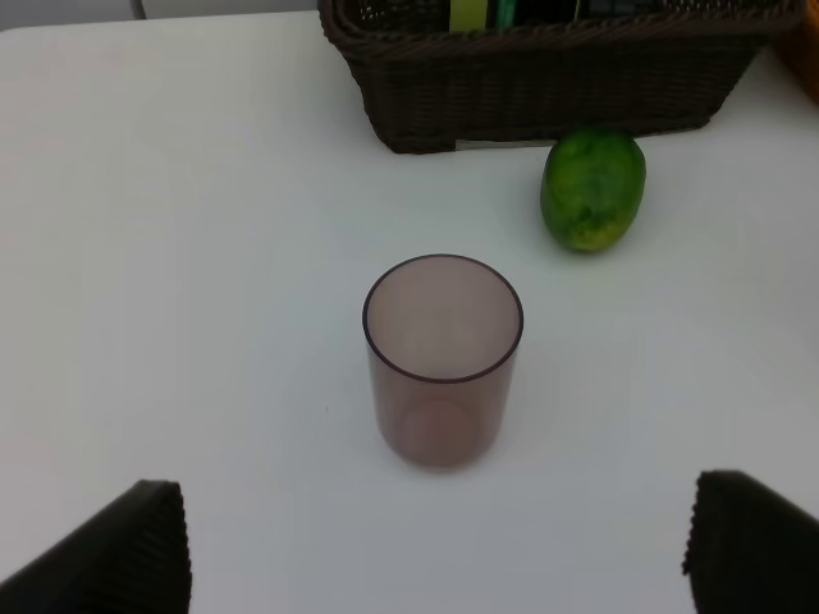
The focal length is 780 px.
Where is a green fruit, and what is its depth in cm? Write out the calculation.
Location: (595, 166)
Opposite edges: (580, 249), (604, 130)
Size in pixels = sqrt((604 - 580)**2 + (249 - 130)**2) = 121 px
Real size ~ 7.2 cm
Distance from the camera = focal length * real size / size in pixels = 780 * 7.2 / 121 = 46.4 cm
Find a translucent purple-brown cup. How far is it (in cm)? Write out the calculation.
Location: (442, 312)
Opposite edges: (443, 255), (443, 466)
Size in pixels = 466 - 255 = 211 px
Real size ~ 10.8 cm
Distance from the camera = focal length * real size / size in pixels = 780 * 10.8 / 211 = 39.9 cm
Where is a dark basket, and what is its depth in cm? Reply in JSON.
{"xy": [658, 70], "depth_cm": 49.9}
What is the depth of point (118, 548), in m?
0.092
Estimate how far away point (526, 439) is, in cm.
41.5
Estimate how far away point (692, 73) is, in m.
0.503
